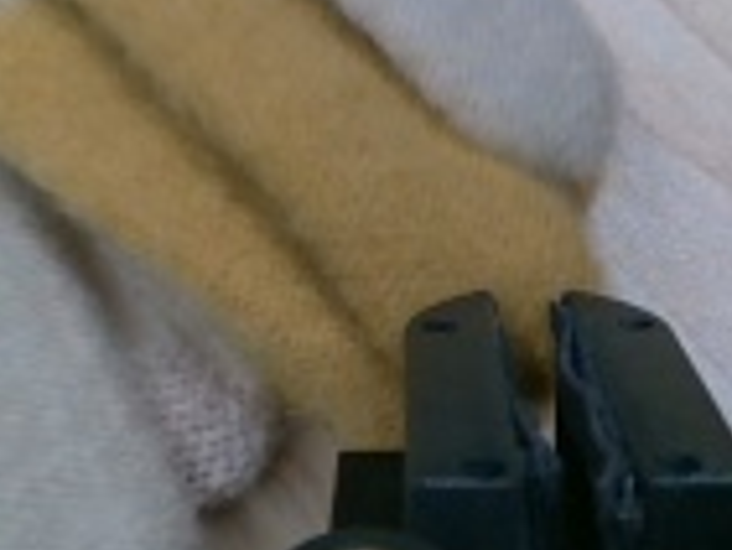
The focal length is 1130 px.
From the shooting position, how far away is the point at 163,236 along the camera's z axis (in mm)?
109

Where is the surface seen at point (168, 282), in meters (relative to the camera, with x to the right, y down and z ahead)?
(-0.019, 0.001, 0.112)

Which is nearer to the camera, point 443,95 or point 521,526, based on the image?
point 521,526

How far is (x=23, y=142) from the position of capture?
10.9cm

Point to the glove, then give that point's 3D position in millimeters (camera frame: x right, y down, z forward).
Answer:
(189, 127), at (-17, -14, 111)

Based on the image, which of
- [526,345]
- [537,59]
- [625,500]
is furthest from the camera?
[537,59]

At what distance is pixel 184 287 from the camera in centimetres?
11.1

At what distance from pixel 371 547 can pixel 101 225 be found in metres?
0.051

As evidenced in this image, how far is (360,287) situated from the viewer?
0.106 m

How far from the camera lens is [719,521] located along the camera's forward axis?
0.231ft

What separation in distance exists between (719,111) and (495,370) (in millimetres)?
69

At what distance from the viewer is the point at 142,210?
0.108 m

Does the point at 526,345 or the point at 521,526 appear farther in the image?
the point at 526,345

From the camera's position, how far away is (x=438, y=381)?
8.3 cm

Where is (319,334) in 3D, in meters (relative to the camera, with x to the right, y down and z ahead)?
(-0.004, 0.006, 0.104)

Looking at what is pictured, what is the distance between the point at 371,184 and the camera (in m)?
0.111

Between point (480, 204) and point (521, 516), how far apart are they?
0.035 metres

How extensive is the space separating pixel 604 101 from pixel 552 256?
3.4 centimetres
